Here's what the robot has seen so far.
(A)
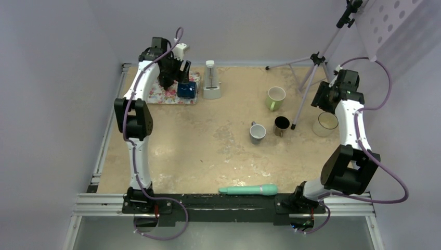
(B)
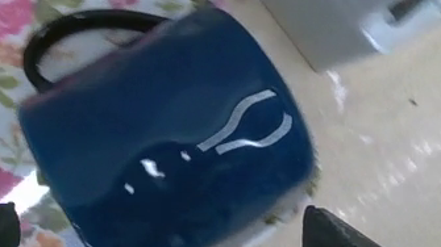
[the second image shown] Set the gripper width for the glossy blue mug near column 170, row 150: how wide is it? 8.4 cm.
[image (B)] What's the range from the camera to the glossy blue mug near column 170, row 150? 18.2 cm.
